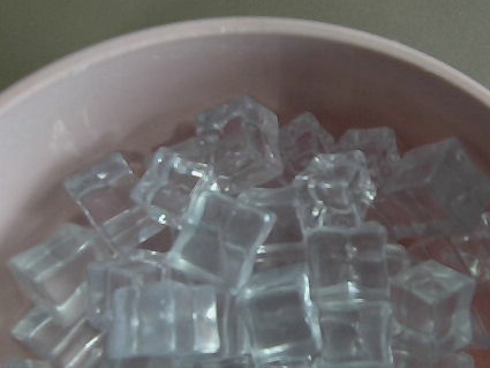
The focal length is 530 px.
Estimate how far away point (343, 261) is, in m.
0.163
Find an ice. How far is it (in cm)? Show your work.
Position in the image: (225, 230)
Opposite edges: (203, 277), (237, 202)
Size in the image = √((237 − 203)² + (277 − 202)²) = 82 px
True size ≈ 2.4 cm
Distance = focal length × true size ÷ size in the image = 530 × 2.4 ÷ 82 = 15.5 cm
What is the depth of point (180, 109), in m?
0.168
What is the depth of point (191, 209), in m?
0.156
